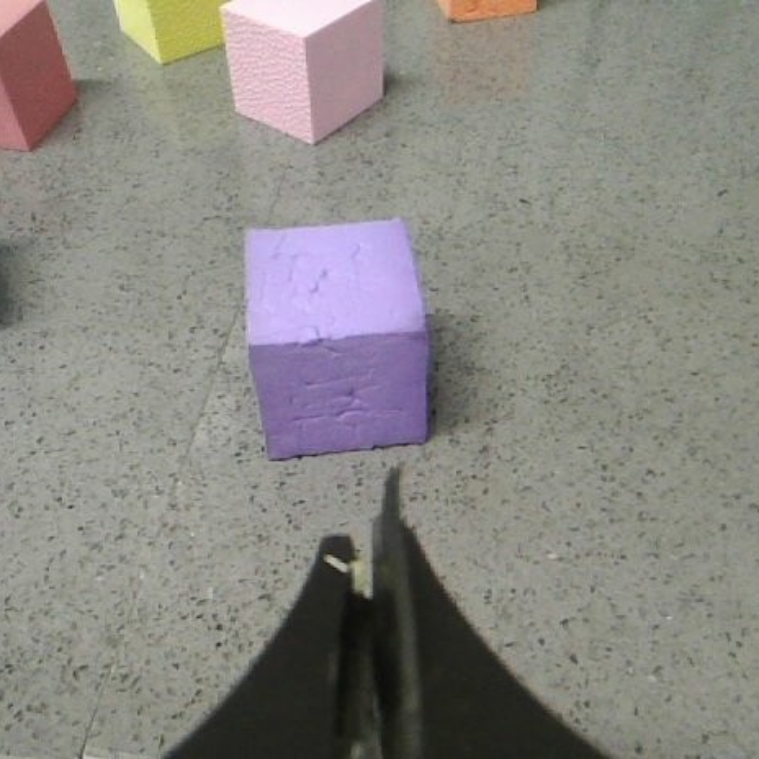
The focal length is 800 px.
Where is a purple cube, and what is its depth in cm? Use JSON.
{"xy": [336, 311], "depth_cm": 26.1}
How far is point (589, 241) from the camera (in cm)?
37.1
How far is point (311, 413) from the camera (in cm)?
27.7
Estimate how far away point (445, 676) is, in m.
0.08
